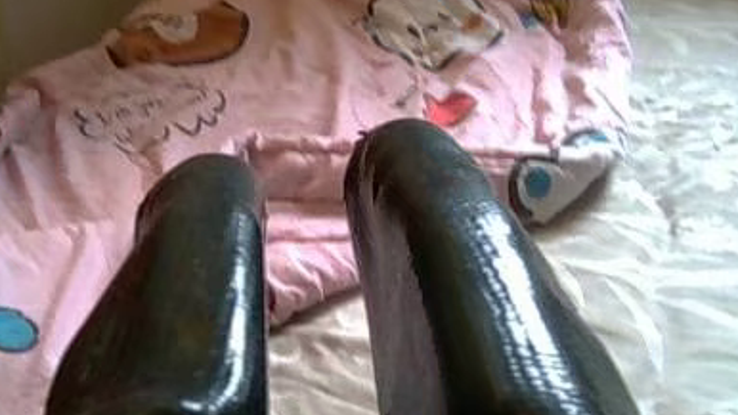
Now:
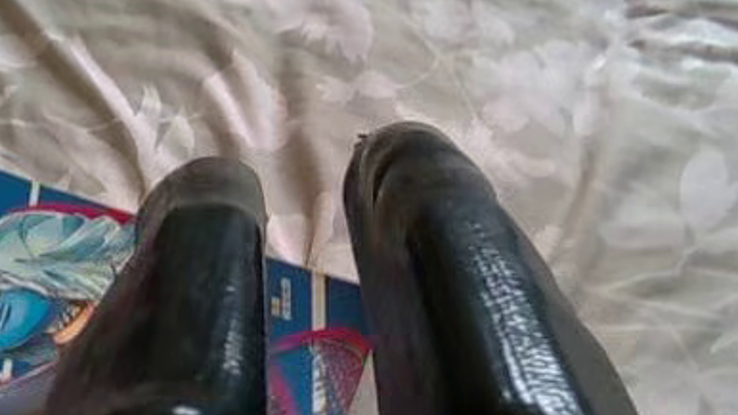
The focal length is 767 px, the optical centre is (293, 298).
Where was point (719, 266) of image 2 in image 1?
out of view
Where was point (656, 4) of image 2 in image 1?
out of view
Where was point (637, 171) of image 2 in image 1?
out of view
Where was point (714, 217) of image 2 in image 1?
out of view
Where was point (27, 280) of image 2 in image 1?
out of view
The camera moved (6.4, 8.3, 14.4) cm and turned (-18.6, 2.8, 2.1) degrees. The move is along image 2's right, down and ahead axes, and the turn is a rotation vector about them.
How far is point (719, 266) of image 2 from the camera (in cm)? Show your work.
Same point in image 1: out of view, so can't triangulate
Estimated depth: about 30.3 cm
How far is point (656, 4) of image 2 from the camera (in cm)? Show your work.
Same point in image 1: out of view, so can't triangulate
Estimated depth: about 38.2 cm
